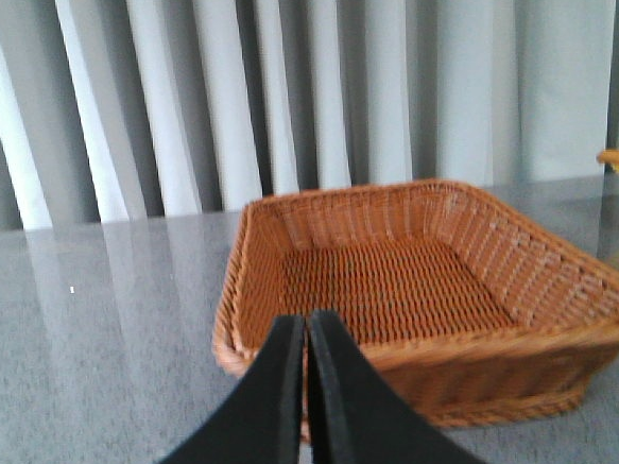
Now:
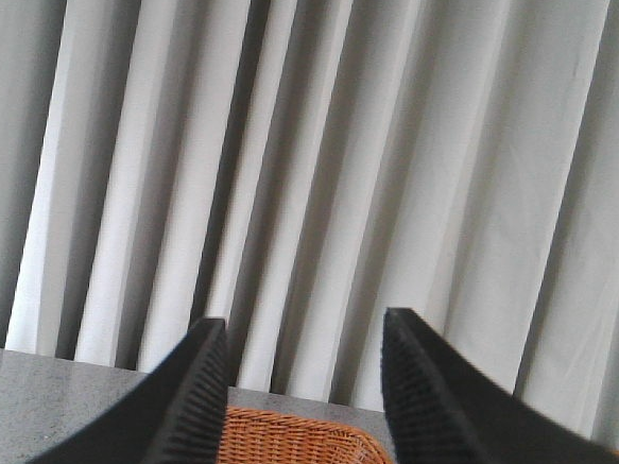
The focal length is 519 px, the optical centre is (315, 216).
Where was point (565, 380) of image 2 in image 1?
out of view
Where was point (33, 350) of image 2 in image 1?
[127, 217]
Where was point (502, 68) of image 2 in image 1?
out of view
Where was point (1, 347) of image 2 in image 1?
[98, 221]
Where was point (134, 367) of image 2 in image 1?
[222, 212]
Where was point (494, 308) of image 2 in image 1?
[567, 43]
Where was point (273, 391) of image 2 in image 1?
hidden
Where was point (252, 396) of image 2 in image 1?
hidden
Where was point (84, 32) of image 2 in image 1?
out of view
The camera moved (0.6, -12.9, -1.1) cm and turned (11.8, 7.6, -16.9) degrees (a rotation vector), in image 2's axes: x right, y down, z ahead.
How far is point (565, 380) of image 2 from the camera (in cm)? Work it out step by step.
Same point in image 1: out of view, so can't triangulate
Estimated depth ~ 80.1 cm
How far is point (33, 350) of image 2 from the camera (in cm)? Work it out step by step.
Same point in image 1: (127, 217)
Lens distortion: small
Without the rotation = (127, 217) rotated by (-11.8, -7.6, 16.9) degrees = (35, 257)
Disparity in y = 257 - 350 = -93 px
Pixels from centre = 257 - 216 = 41 px
Depth = (focal length * move down - pixels from centre * move ahead) / disparity = (519 * (-12.9) - 41 * (-1.1)) / (-93) = (-6695.1 - (-45.1)) / (-93) = -6650 / (-93) = 71.5 cm
